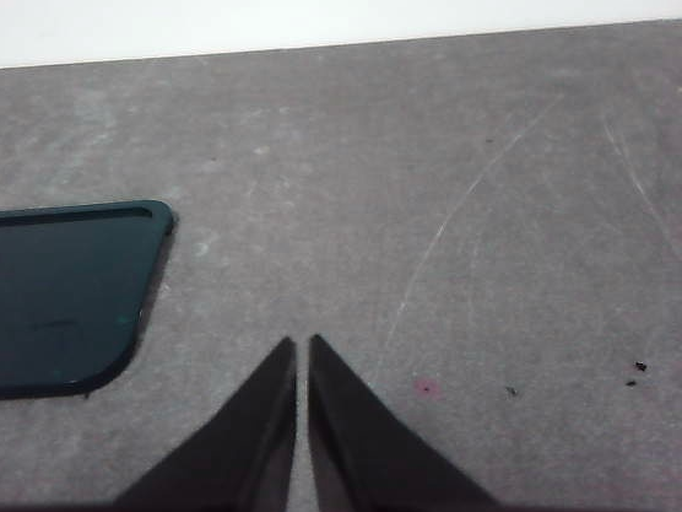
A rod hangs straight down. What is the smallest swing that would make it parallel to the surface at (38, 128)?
90 deg.
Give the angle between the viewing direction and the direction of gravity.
52 deg.
